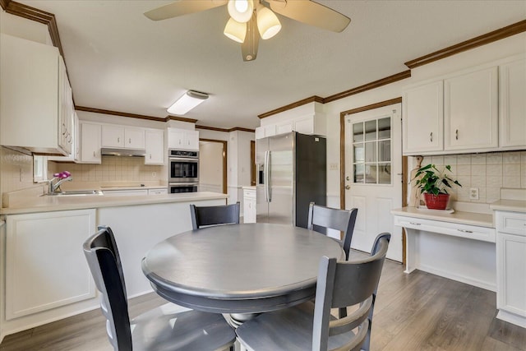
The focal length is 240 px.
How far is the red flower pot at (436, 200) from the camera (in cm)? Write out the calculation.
Edges: (424, 200), (449, 201)
True size: about 26.1 cm
Apparent size = sqrt((449 - 424)^2 + (201 - 200)^2) = 25 px
Distance = focal length * true size / apparent size = 240 * 26.1 / 25 = 250.6 cm
